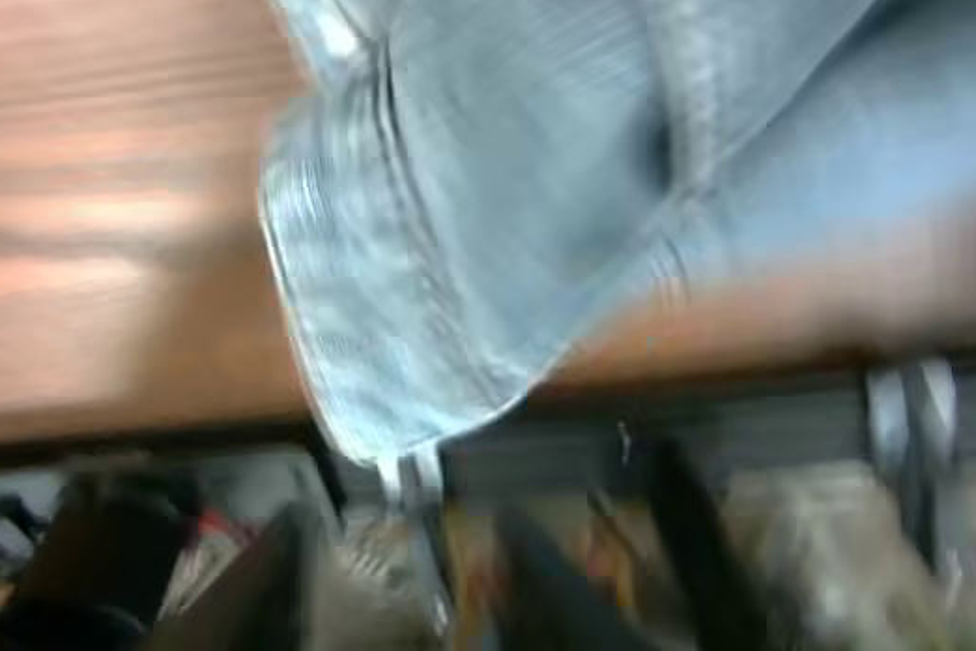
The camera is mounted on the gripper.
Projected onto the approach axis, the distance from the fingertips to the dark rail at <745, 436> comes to 13.8 centimetres.
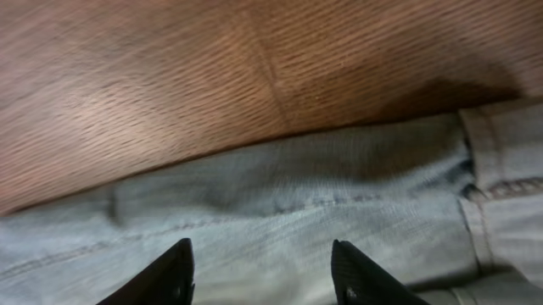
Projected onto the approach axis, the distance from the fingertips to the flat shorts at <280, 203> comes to 4.1 centimetres.
